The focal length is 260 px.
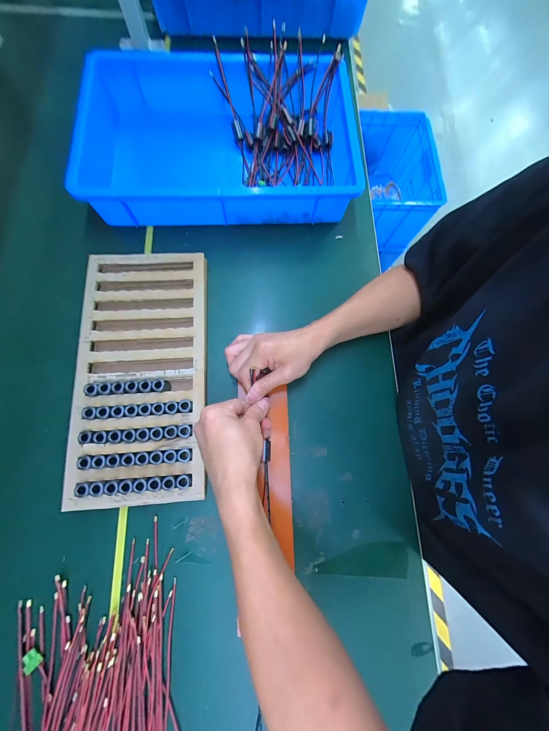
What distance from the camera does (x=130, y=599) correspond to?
12.49 inches

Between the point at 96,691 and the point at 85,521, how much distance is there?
0.175m

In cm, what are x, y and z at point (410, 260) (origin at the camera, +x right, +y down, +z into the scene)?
(19.0, -14.7, 35.9)

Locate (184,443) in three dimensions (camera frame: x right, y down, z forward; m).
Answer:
(-0.120, 0.104, 0.344)

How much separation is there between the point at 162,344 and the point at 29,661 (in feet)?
1.312

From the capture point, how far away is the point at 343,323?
1.179ft

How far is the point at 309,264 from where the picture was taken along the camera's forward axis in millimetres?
468

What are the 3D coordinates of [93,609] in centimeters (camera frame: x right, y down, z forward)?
(-22.1, 29.9, 31.6)

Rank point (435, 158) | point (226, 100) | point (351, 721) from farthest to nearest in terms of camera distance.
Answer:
point (435, 158)
point (226, 100)
point (351, 721)

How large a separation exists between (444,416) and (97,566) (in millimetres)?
461

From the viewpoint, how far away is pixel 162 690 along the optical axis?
0.300 metres

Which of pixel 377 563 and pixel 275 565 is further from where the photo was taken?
pixel 377 563

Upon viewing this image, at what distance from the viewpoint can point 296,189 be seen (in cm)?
37.4

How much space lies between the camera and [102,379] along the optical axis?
0.360 meters

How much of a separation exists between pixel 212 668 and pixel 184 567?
12.0 cm

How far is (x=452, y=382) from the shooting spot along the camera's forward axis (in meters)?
0.266

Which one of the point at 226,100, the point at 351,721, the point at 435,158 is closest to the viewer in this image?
the point at 351,721

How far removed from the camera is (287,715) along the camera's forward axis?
0.171 metres

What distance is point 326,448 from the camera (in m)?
0.378

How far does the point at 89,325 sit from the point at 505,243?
0.497m

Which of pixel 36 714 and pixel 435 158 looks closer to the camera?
pixel 36 714

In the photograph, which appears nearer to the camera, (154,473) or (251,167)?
(154,473)

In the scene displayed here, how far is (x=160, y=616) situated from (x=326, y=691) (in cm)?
23.6
